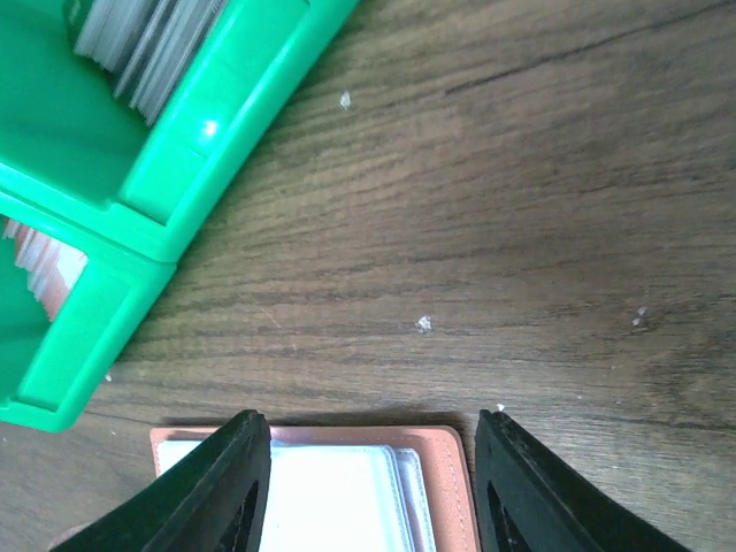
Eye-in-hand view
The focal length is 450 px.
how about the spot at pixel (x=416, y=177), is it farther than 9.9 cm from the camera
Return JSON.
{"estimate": true}
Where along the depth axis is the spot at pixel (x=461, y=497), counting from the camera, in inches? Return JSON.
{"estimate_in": 5.6}
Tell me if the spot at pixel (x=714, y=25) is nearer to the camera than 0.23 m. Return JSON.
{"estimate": true}
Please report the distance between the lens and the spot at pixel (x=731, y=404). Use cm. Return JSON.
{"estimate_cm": 11.0}
